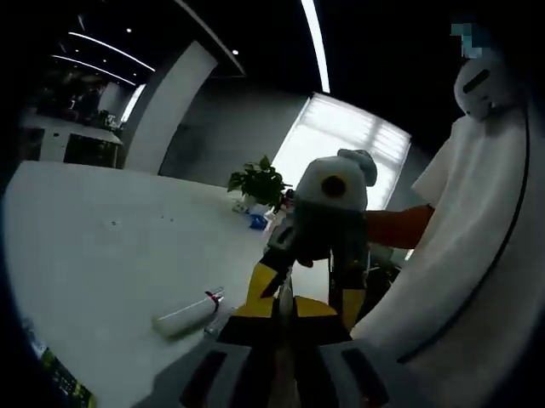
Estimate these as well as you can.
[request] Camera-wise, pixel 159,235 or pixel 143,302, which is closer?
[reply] pixel 143,302
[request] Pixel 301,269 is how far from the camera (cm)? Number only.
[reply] 70.2
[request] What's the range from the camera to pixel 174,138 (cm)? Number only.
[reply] 292.8
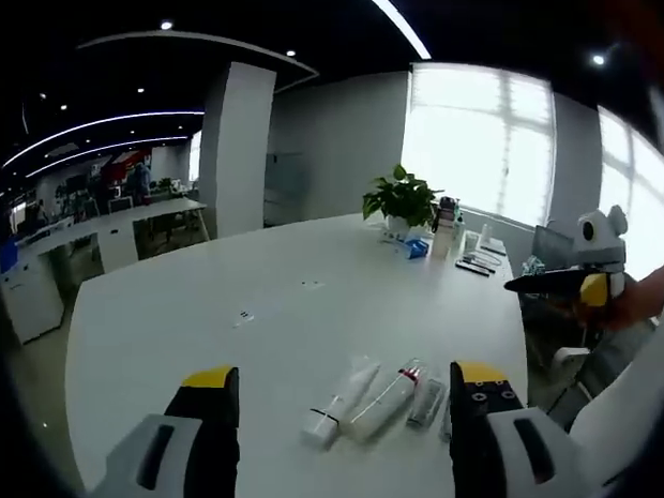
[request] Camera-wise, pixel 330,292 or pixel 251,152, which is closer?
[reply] pixel 330,292
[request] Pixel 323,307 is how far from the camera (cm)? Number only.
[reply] 51.0
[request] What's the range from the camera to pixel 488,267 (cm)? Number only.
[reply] 83.2
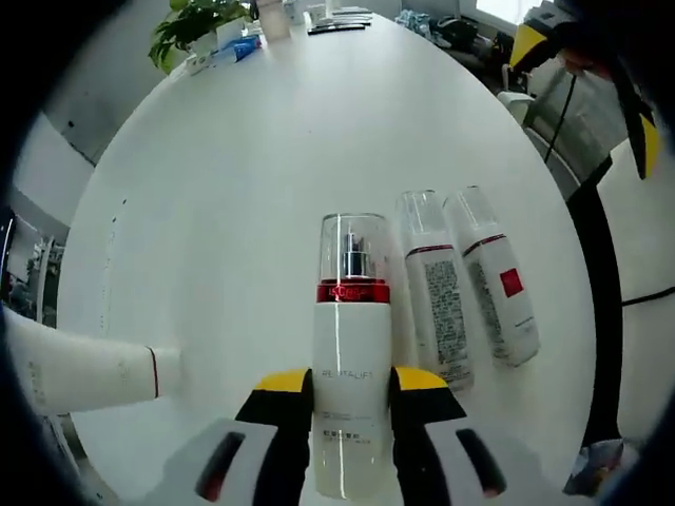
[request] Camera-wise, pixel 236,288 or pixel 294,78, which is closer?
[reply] pixel 236,288
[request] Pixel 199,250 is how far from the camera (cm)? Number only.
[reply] 16.0
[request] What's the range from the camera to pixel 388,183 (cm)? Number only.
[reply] 16.3
